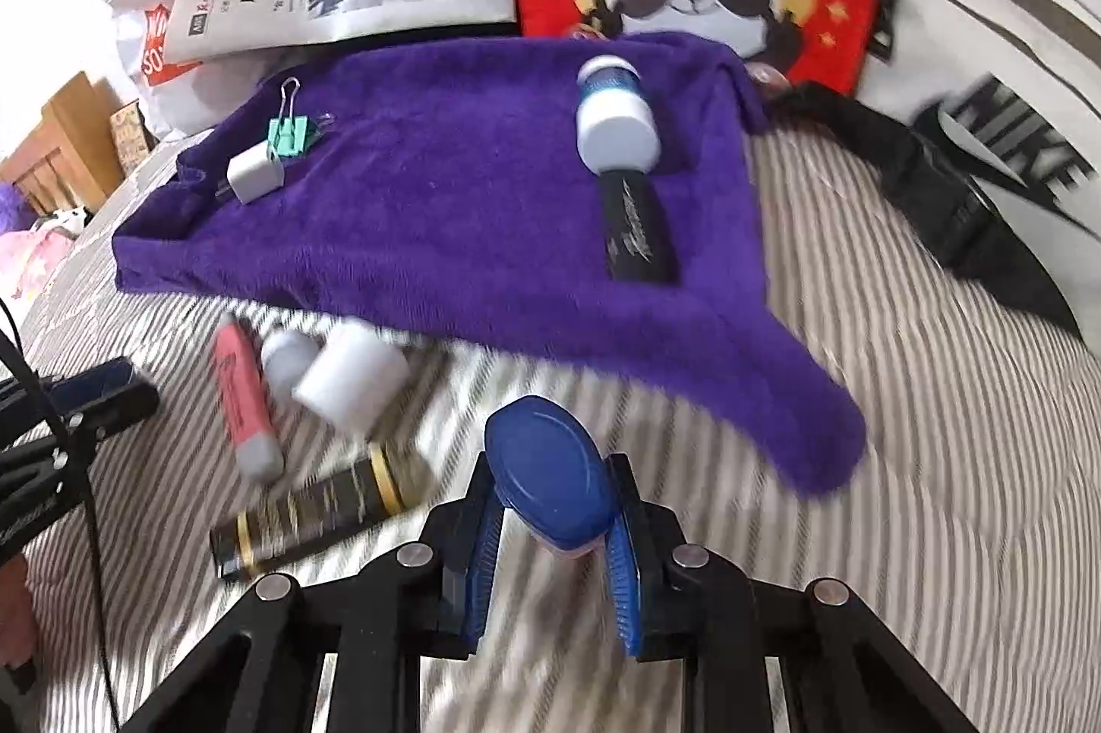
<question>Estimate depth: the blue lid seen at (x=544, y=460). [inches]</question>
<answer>3.8in</answer>
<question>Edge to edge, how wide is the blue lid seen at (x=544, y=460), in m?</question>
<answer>0.023m</answer>
